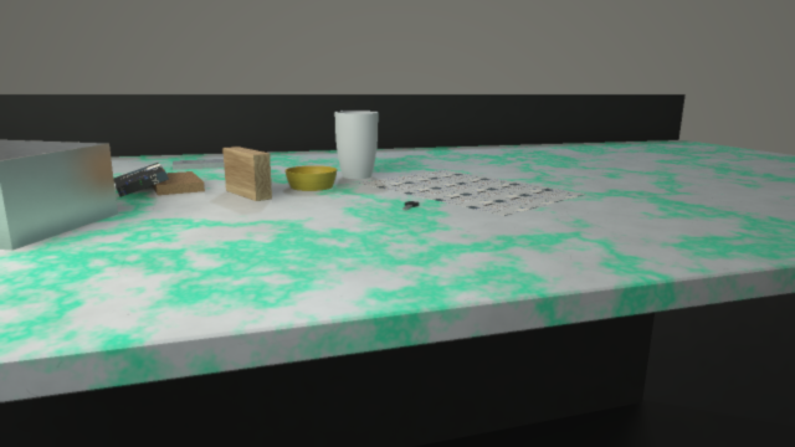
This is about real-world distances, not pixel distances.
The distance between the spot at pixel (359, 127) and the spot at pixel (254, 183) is 22.7 cm.
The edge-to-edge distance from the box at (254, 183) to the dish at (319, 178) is 5.3 cm.
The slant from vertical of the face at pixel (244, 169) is 0°.
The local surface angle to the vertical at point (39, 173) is 0°.
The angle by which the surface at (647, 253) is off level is 0°.
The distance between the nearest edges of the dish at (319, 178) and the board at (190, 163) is 23.0 cm.
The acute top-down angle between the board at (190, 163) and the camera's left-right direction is 19°.
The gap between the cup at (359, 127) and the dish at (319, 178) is 4.6 cm.
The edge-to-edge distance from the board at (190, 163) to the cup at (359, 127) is 24.3 cm.
